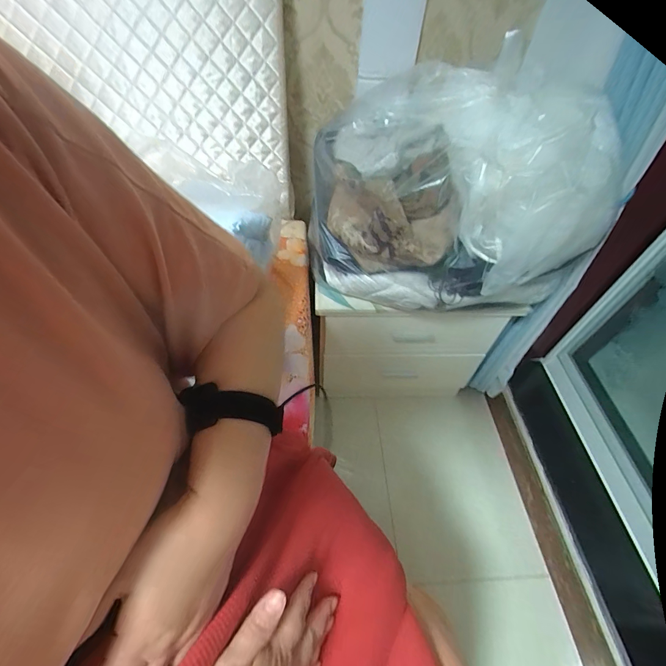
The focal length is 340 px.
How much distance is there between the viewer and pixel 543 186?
1.683 ft

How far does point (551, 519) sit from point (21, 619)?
1.135 meters

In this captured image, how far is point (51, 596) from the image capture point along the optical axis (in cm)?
15.2

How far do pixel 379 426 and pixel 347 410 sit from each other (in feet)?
0.398

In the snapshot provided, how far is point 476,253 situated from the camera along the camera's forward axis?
25.52 inches

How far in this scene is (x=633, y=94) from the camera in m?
0.561

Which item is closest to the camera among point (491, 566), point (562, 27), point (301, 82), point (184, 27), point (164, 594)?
point (164, 594)

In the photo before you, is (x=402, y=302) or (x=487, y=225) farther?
(x=402, y=302)

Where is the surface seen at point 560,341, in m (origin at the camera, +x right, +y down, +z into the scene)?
(0.705, 0.027, 1.059)

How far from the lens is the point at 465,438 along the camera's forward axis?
3.705 ft

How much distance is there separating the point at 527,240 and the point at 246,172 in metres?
0.530

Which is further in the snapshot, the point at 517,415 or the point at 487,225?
the point at 517,415

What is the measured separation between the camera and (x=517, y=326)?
92.9 centimetres

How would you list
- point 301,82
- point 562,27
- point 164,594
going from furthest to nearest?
point 301,82 → point 562,27 → point 164,594

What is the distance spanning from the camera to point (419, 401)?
3.965 ft

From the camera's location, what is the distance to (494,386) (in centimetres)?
114.4

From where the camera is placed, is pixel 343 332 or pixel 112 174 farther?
pixel 343 332

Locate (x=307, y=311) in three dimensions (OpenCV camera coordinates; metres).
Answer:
(-0.054, -0.045, 0.726)

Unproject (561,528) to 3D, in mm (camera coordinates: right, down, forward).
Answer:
(579, 495, 865)

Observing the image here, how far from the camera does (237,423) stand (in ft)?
0.840

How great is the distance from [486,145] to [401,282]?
0.275m

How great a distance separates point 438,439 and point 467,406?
0.147 m

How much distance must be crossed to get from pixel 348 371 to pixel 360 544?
0.645 m
